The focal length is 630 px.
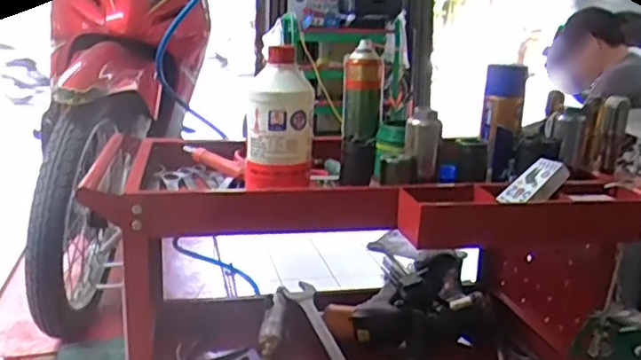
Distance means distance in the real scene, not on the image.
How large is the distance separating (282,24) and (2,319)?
1840 millimetres

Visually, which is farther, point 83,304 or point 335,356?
point 83,304

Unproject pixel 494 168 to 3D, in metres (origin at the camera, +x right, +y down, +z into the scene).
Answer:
(0.260, -0.018, 0.932)

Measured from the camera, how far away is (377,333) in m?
1.023

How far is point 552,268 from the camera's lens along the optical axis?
978mm

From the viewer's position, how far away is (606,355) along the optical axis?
87.3 cm

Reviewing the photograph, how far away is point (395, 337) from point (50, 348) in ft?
2.582

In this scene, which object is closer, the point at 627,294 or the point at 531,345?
the point at 531,345

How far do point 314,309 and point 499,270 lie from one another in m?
0.344

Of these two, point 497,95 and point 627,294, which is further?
point 627,294

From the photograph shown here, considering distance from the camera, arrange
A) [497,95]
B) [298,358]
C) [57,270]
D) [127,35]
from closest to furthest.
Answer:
[497,95] < [298,358] < [57,270] < [127,35]

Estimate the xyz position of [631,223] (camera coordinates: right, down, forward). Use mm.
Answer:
(375, 52, 755)

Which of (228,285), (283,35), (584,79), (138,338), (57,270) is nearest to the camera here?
(138,338)

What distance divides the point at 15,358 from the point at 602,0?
2022 mm

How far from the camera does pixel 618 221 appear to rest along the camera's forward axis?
0.761 m

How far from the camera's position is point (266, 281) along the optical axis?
2115 millimetres

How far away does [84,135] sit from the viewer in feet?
3.924

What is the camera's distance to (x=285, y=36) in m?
2.864

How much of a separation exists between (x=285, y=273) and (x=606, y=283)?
1489 mm

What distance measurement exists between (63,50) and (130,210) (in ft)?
2.895

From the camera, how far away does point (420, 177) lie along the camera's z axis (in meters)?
0.806

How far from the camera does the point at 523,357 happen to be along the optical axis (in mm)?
1023

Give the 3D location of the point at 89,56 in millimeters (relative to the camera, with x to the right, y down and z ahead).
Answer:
(-490, -262, 1327)
